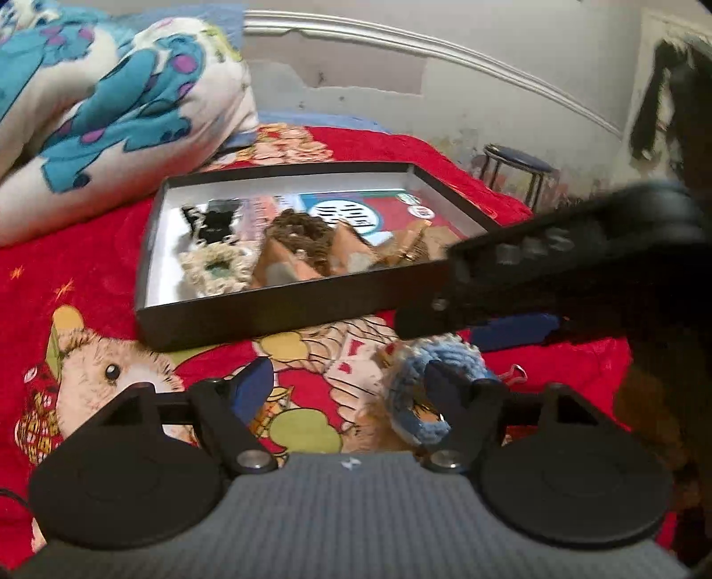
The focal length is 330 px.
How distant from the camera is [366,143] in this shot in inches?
25.02

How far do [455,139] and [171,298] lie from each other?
146.2cm

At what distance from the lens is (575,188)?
1926 millimetres

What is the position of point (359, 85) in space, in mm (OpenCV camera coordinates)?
(28, -739, 1088)

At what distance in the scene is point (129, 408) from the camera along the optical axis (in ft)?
0.26

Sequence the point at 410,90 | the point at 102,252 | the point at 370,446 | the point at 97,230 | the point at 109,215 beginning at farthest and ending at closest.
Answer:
1. the point at 410,90
2. the point at 109,215
3. the point at 97,230
4. the point at 102,252
5. the point at 370,446

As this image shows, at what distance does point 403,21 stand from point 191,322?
1.32 meters

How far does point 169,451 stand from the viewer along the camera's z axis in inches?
2.20

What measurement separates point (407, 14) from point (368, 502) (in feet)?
4.66

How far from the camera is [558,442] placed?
0.06 m

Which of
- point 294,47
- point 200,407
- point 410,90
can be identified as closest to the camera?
point 200,407

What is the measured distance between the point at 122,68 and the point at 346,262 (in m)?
0.37

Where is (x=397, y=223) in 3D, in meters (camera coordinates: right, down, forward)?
(0.048, -0.063, 0.349)

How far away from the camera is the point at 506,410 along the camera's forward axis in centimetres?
8.2

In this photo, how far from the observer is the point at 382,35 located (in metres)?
0.99

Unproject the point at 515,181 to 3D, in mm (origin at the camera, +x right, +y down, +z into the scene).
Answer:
(926, -572, 1655)

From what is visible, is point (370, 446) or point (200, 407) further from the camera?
point (370, 446)

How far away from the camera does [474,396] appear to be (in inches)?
3.55

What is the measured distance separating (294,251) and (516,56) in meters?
1.66

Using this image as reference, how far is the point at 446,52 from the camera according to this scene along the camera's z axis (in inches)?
43.29

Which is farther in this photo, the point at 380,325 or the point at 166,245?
the point at 166,245

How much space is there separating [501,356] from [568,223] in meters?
0.17

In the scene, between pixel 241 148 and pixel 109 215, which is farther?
pixel 241 148
